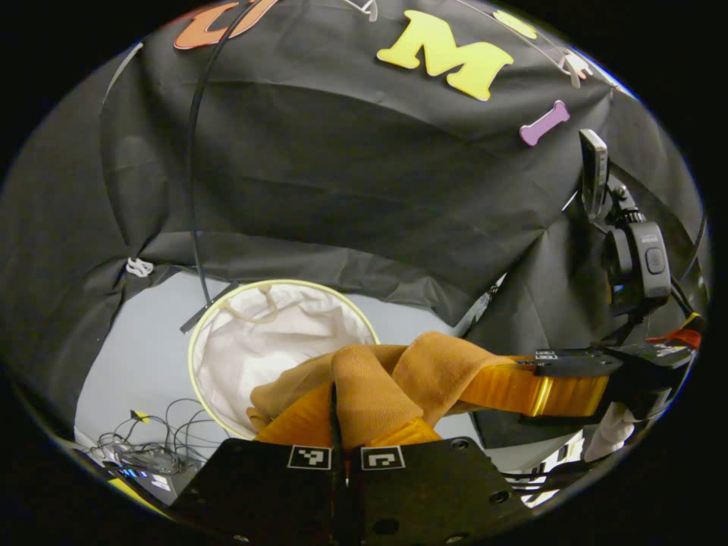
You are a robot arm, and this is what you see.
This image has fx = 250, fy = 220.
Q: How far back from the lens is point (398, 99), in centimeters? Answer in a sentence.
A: Measured from the camera, point (398, 99) is 42.9 cm away.
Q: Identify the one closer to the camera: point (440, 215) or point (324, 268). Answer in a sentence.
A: Comparing point (440, 215) with point (324, 268), the nearer to the camera is point (440, 215).
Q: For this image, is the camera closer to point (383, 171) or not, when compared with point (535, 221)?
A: yes
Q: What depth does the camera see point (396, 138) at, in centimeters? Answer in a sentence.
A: The z-distance from the camera to point (396, 138) is 51.2 cm.
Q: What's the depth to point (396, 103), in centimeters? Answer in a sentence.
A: Point (396, 103) lies at roughly 43.6 cm from the camera.
